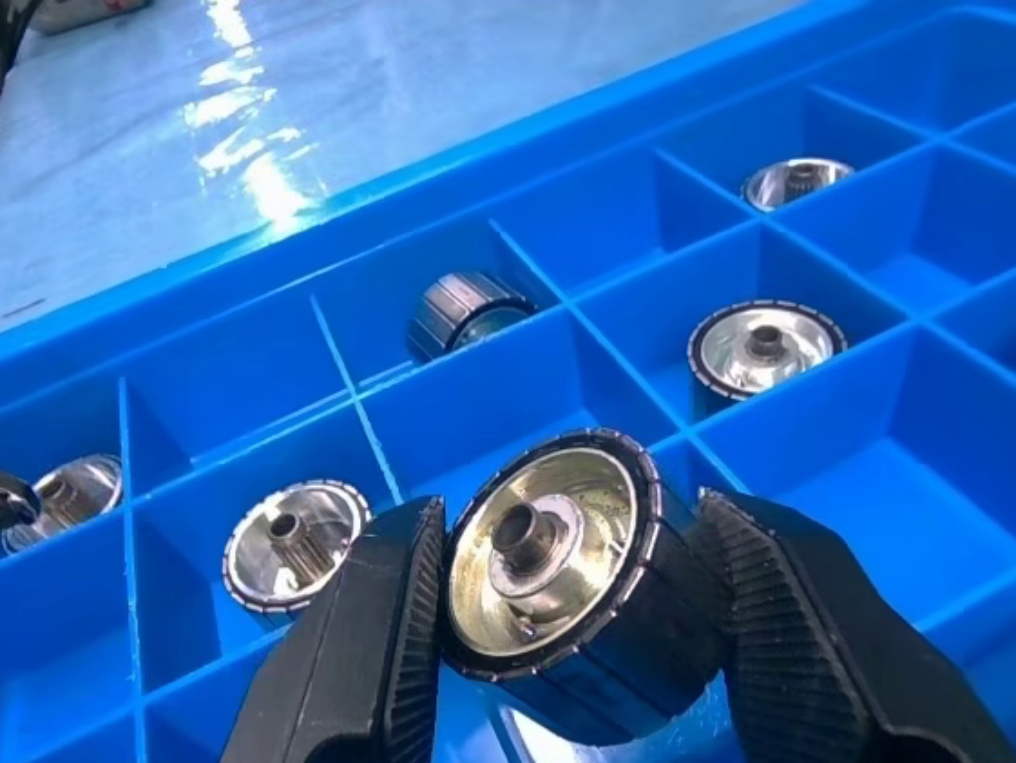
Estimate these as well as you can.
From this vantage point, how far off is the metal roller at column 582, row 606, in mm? About 78 millimeters.
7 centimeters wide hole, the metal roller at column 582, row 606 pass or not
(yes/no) Yes.
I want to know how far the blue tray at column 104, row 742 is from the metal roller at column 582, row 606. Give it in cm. About 10.2 centimeters.
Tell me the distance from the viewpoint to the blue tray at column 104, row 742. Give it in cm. About 12.9 centimeters.
